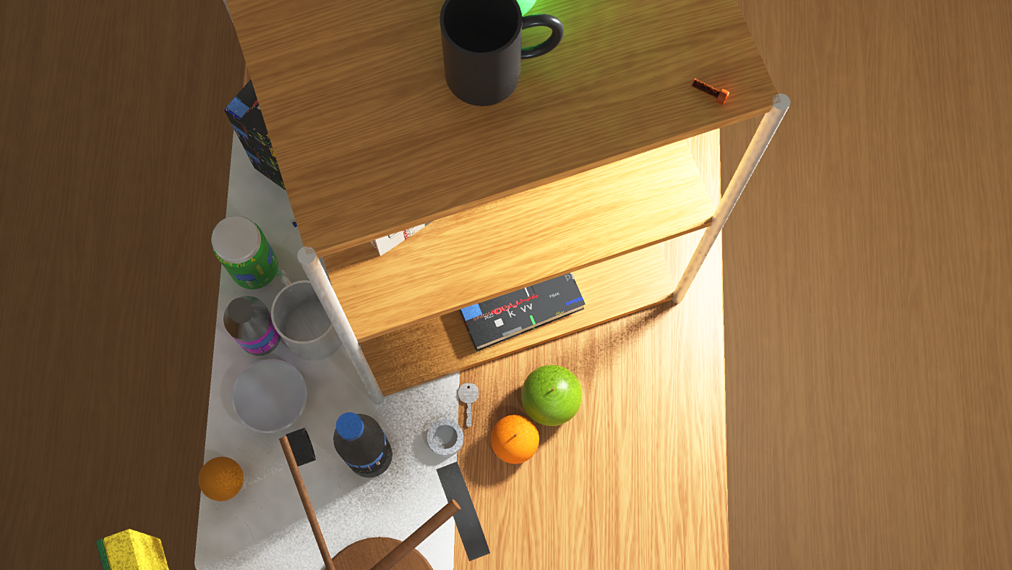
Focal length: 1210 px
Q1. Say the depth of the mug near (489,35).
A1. Approx. 1.05 m

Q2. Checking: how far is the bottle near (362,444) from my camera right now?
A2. Approx. 1.42 m

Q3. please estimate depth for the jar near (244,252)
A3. Approx. 1.53 m

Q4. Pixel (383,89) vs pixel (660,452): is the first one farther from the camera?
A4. No

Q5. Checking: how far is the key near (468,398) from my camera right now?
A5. Approx. 1.61 m

